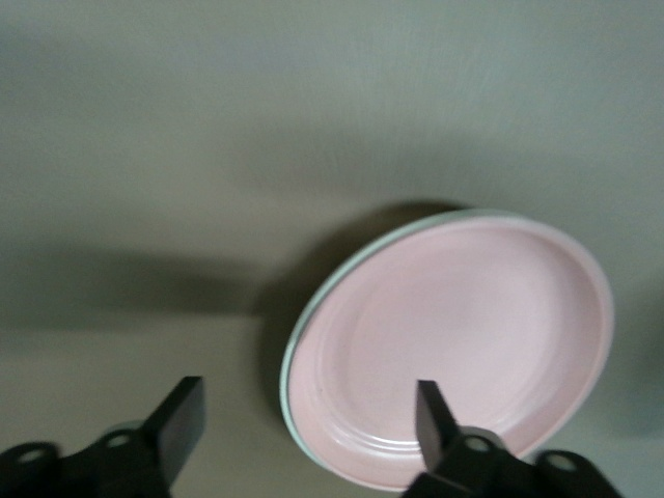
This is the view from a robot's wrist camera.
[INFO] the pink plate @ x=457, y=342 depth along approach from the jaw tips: 3.5 inches.
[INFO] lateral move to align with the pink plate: 3.4 inches right.
